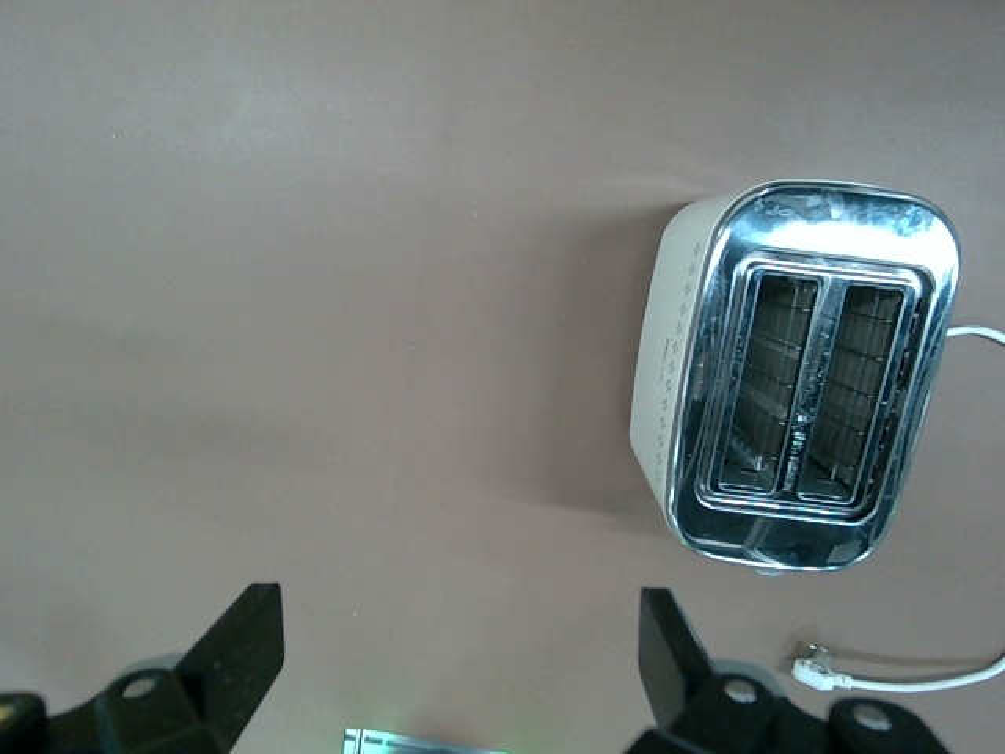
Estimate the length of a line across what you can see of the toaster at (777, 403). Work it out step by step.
Physical size ≈ 24.6 cm
Opposite edges: (744, 563), (825, 182)
Size in pixels = √((825 − 744)² + (563 − 182)²) = 390 px
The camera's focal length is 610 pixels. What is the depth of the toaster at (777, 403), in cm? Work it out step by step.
Depth = focal length × physical size ÷ size in pixels = 610 × 24.6 ÷ 390 = 38.5 cm
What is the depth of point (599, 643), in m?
0.626
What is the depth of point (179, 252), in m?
0.555
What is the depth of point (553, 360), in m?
0.565
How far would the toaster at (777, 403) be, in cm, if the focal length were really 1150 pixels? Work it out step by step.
Depth = focal length × physical size ÷ size in pixels = 1150 × 24.6 ÷ 390 = 72.5 cm
